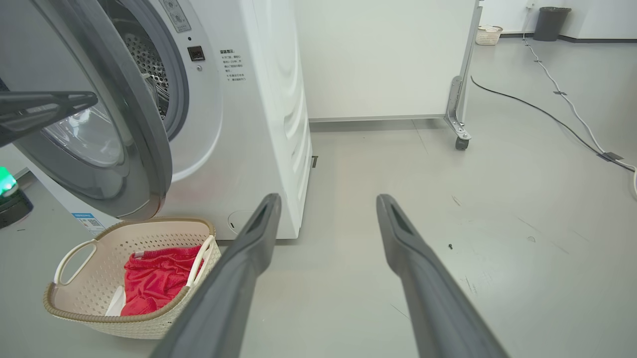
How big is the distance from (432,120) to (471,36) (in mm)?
368

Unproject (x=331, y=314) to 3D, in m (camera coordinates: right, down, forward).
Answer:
(0.033, 0.277, 0.490)

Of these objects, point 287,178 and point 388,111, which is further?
point 388,111

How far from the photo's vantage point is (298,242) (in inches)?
25.39

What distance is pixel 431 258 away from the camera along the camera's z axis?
7.3 centimetres

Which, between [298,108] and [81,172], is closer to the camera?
[81,172]

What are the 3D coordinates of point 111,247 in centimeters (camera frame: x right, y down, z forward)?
(-47.2, 16.4, 56.0)

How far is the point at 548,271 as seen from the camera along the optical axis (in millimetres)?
510

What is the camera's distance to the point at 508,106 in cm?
117.2

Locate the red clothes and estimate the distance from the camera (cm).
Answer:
[159, 276], 49.3 cm

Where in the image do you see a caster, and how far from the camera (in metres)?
(461, 141), 0.917 metres

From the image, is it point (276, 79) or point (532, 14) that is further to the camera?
point (532, 14)

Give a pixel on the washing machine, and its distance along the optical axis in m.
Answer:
[249, 100], 0.396 m

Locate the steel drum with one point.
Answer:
[144, 54]

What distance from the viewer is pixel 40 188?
1010 mm

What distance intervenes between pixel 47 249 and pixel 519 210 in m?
1.396

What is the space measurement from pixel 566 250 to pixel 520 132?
61.0 centimetres

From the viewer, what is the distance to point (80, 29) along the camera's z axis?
217mm

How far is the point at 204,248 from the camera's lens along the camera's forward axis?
458 mm

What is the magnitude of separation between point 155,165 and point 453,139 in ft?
3.347

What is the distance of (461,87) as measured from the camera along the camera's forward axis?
38.24 inches
